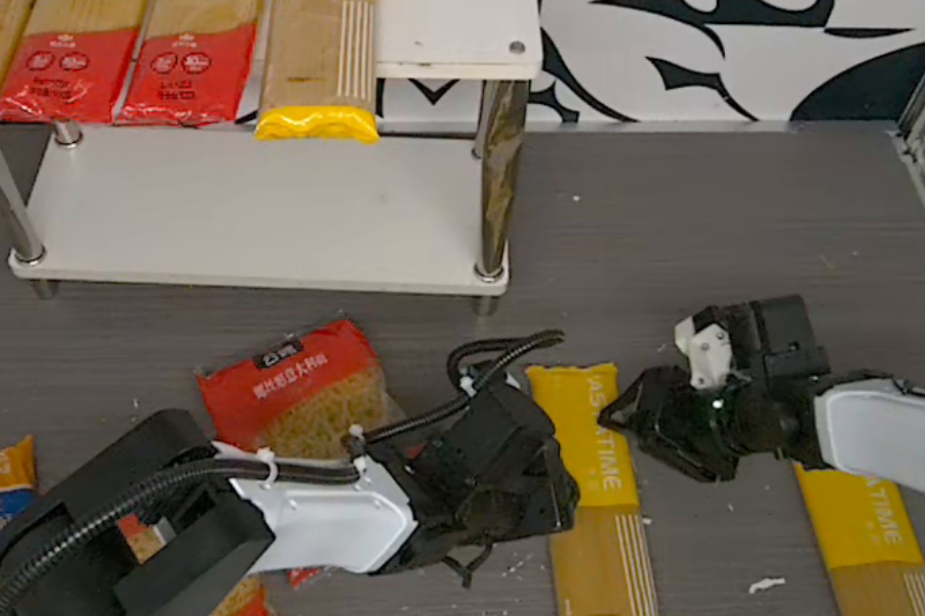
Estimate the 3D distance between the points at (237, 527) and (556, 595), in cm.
46.9
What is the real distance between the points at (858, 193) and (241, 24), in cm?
79.8
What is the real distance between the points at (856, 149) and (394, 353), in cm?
65.1
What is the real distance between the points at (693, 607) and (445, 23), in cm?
53.8
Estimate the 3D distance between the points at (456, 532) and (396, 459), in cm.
6.7
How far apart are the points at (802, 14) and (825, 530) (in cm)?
58.4
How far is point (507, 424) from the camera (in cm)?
71.7
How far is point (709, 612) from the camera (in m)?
0.871
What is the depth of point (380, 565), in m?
0.669
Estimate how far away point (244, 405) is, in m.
0.965
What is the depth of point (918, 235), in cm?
118.1
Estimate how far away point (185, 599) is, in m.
0.498
